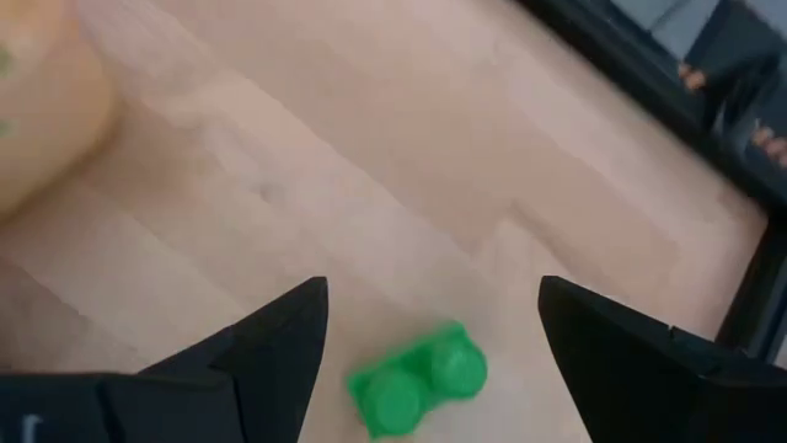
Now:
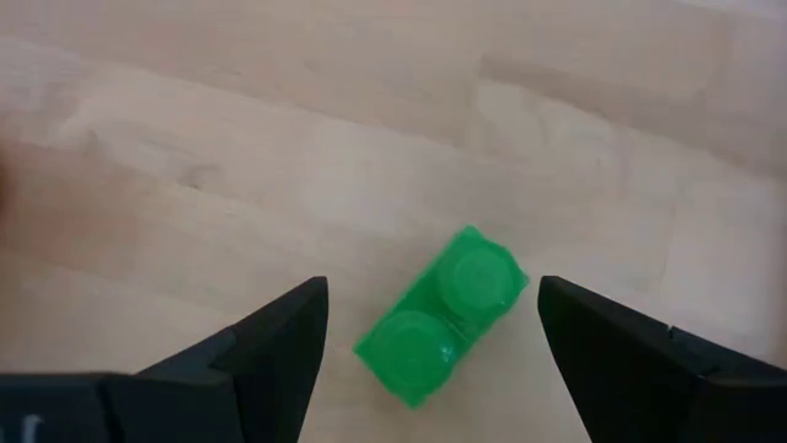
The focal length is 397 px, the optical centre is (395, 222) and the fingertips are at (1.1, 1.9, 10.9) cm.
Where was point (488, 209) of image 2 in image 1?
[476, 311]
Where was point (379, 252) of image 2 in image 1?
[386, 312]
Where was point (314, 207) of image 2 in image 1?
[348, 256]
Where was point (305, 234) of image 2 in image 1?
[330, 272]
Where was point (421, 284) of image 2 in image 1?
[416, 353]
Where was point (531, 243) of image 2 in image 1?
[502, 351]
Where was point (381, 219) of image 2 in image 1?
[394, 285]
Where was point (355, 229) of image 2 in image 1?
[374, 287]
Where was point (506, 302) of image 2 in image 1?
[472, 391]
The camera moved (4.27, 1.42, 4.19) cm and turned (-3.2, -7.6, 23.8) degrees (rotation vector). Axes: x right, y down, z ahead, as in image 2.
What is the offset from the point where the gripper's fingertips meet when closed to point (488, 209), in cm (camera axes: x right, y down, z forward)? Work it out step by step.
In image 1: (476, 311)
Lens distortion: small
Without the rotation = (476, 311) rotated by (3.2, 7.6, -23.8) degrees = (556, 239)
Disparity in x = 556 - 488 = 68 px
Pixels from centre = 556 - 395 = 161 px
Depth = (focal length * move right - pixels from centre * move ahead) / disparity = (397 * 4.27 - 161 * 4.19) / 68 = (1695.19 - 674.59) / 68 = 1020.6 / 68 = 15.0 cm
Right of the camera = (x - centre x) * depth / focal length = (488 - 395) * 15.0 / 397 = 3.5 cm
Down from the camera = (y - centre y) * depth / focal length = (209 - 222) * 15.0 / 397 = -0.5 cm
Offset = (right, down, depth) - fingertips = (3.5, -0.5, 15.0) - (1.1, 1.9, 10.9) = (2.4, -2.4, 4.1) cm
If I closed now, would that point be between the fingertips? no
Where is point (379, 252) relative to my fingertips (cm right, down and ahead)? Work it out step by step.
In image 1: (386, 312)
Lens distortion: small
Without the rotation = (386, 312) rotated by (3.2, 7.6, -23.8) degrees = (470, 276)
Disparity in x = 470 - 379 = 91 px
Pixels from centre = 470 - 395 = 75 px
Depth = (focal length * move right - pixels from centre * move ahead) / disparity = (397 * 4.27 - 75 * 4.19) / 91 = (1695.19 - 314.25) / 91 = 1380.94 / 91 = 15.2 cm
Right of the camera = (x - centre x) * depth / focal length = (379 - 395) * 15.2 / 397 = -0.6 cm
Down from the camera = (y - centre y) * depth / focal length = (252 - 222) * 15.2 / 397 = 1.1 cm
Offset = (right, down, depth) - fingertips = (-0.6, 1.1, 15.2) - (1.1, 1.9, 10.9) = (-1.7, -0.8, 4.3) cm
If I closed now, would that point be between the fingertips? no
